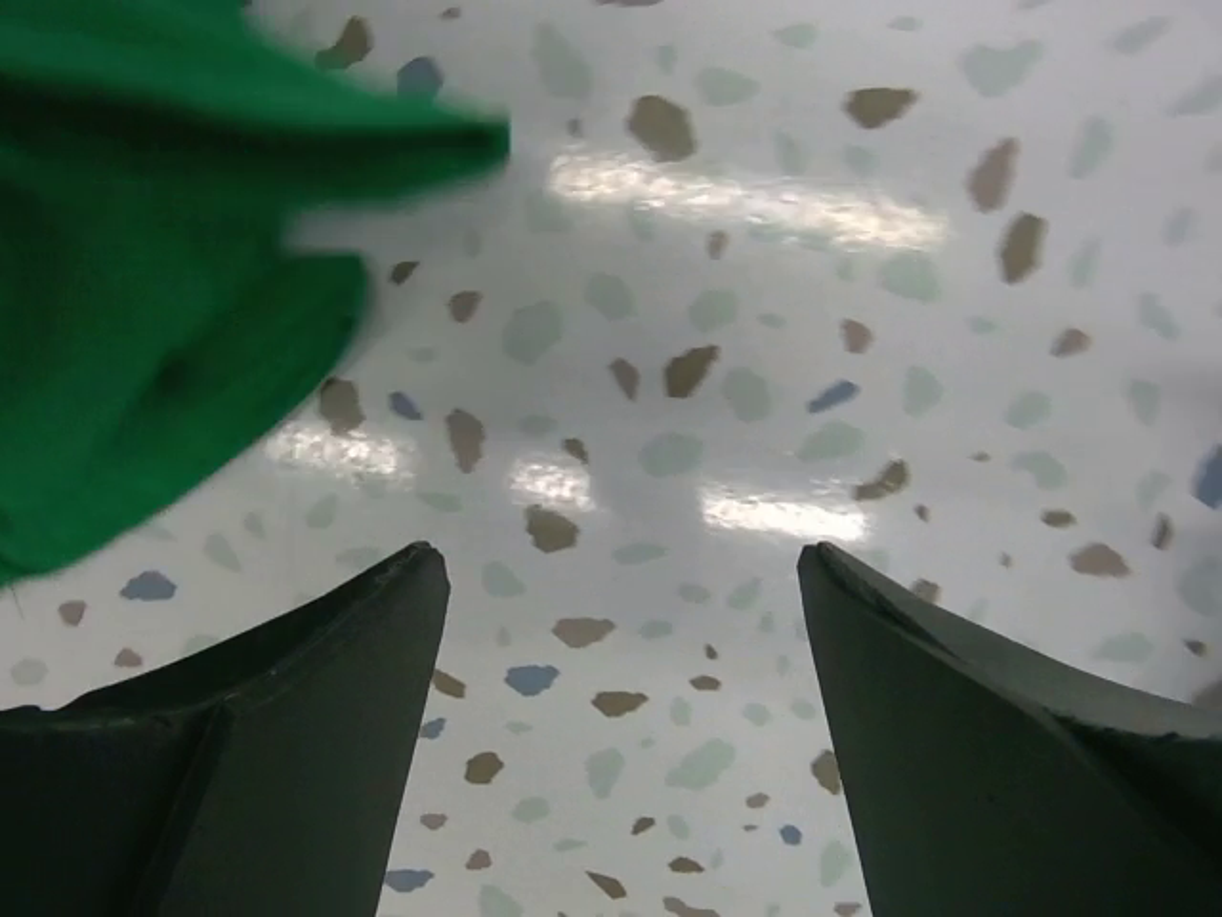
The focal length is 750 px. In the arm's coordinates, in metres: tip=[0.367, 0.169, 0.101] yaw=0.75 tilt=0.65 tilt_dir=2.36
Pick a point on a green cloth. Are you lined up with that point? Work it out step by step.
Green cloth: pixel (167, 142)
Where the gripper would land if it went straight down: (632, 458)
Offset right in the image ≈ -0.135 m
Offset up in the image ≈ 0.096 m
Image right, in the arm's axes = (cos(yaw), sin(yaw)) = (cos(0.75), sin(0.75)) = (0.732, 0.682)
Image up, in the arm's axes = (-sin(yaw), cos(yaw)) = (-0.682, 0.732)
Move = offset right · image right + offset up · image up = -0.135 · (0.732, 0.682) + 0.096 · (-0.682, 0.732) = (-0.164, -0.022) m
Goal = tip + move = (0.367, 0.169) + (-0.164, -0.022) = (0.203, 0.147) m
Length of the move = √((-0.164)² + (-0.022)²) = 0.165 m
Lined up (within 0.02 m)? 0.165 ≥ 0.02, so no
